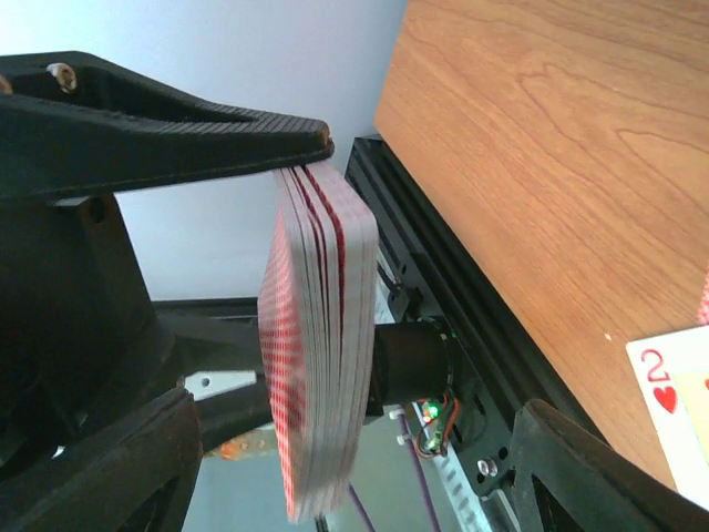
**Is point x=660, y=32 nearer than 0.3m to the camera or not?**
Yes.

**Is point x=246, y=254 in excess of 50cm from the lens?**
Yes.

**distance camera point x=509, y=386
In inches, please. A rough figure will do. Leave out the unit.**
12

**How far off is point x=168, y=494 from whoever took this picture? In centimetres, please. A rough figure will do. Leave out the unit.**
8

